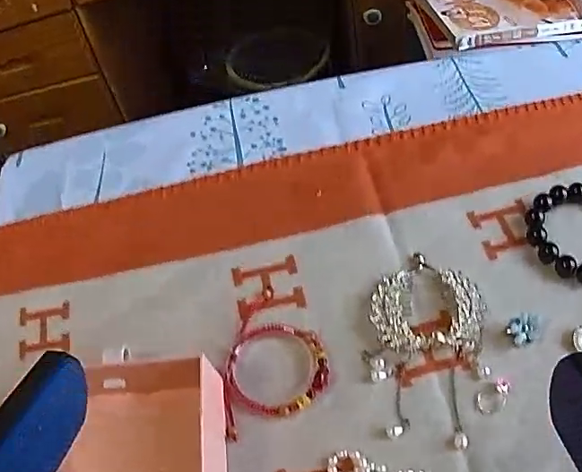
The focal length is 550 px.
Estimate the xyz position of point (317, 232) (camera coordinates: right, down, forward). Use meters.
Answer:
(0.019, -0.003, 0.398)

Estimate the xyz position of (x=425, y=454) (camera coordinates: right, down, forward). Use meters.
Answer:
(0.077, 0.128, 0.297)

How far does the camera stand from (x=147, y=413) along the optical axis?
335 mm

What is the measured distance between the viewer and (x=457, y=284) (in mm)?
355

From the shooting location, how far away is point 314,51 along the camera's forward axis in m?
1.211

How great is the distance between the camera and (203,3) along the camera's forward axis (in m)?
1.211

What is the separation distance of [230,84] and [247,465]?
0.993 m

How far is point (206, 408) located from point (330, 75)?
3.335ft

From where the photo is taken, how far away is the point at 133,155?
481 millimetres

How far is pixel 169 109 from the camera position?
1282 millimetres

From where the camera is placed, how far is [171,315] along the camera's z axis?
1.238 feet

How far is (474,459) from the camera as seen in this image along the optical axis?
290 mm

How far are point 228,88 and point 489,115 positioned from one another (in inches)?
32.56

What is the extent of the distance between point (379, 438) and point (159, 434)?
0.446 feet

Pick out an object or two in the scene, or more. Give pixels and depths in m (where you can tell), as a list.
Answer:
- silver leaf necklace (426, 312)
- tiny blue flower (520, 331): 0.322 m
- small ring (489, 401)
- red cord bracelet (278, 370)

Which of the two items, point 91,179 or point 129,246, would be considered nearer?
point 129,246

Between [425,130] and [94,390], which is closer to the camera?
[94,390]

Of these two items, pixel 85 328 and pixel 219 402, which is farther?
pixel 85 328
